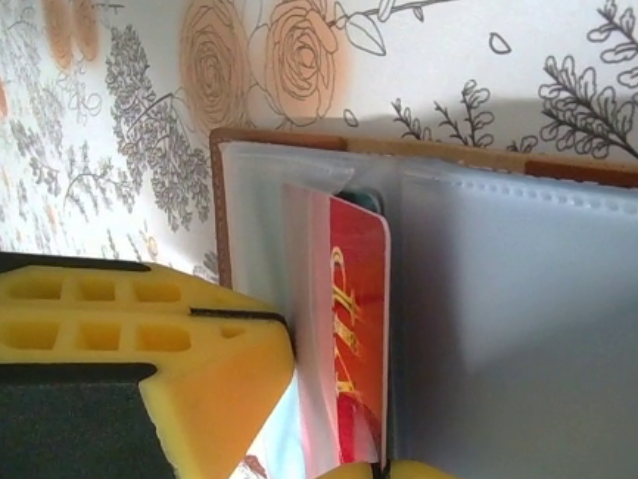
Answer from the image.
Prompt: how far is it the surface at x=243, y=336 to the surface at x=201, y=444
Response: approximately 0.9 inches

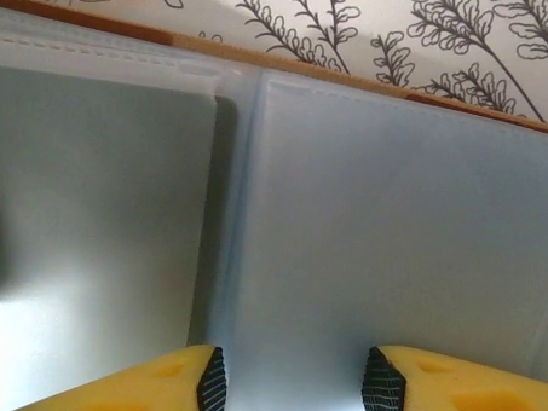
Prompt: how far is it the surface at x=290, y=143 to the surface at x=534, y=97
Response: approximately 1.7 inches

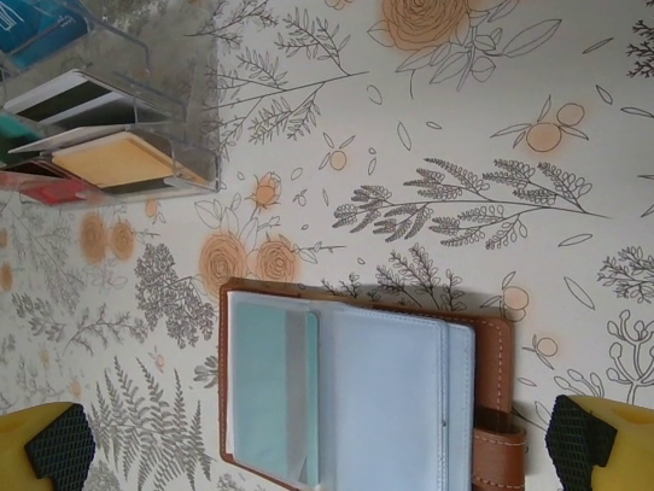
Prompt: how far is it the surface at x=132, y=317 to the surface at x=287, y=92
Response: approximately 7.8 inches

